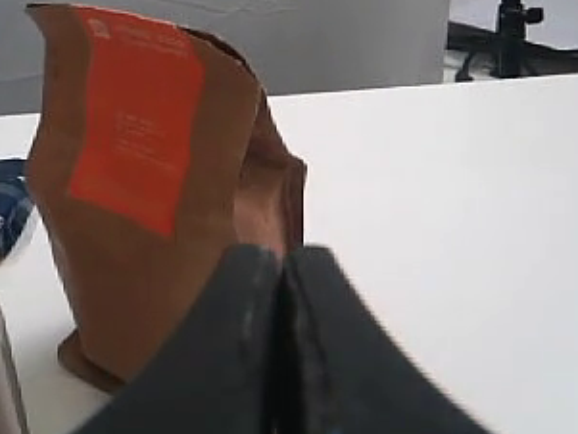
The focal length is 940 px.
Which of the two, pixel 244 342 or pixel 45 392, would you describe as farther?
pixel 45 392

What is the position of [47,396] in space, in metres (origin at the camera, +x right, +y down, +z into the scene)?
(-0.112, 0.082, 0.453)

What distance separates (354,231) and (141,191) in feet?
0.636

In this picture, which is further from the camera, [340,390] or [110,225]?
[110,225]

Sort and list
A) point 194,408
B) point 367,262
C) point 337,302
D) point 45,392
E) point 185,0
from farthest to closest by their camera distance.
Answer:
point 185,0 → point 367,262 → point 45,392 → point 337,302 → point 194,408

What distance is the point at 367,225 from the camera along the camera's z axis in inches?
21.99

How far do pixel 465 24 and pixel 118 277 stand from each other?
0.832 meters

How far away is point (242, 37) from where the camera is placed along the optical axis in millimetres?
1104

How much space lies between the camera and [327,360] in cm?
8.8

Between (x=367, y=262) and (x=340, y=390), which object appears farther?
(x=367, y=262)

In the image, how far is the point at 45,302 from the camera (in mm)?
515

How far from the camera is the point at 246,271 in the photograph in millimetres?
108

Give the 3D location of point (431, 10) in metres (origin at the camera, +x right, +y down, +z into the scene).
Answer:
(0.159, -0.230, 1.042)

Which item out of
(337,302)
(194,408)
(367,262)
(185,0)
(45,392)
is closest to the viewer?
(194,408)

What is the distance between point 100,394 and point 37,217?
16.9cm

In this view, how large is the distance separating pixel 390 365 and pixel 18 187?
1.724 feet

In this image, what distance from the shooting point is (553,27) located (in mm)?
1162

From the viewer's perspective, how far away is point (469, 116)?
67.2 centimetres

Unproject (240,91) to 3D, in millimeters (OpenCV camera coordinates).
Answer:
(-17, -45, 338)

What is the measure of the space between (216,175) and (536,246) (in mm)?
237

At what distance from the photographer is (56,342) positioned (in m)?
0.485

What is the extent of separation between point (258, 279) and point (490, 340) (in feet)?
1.235

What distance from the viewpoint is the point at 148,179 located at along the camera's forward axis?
0.384 metres
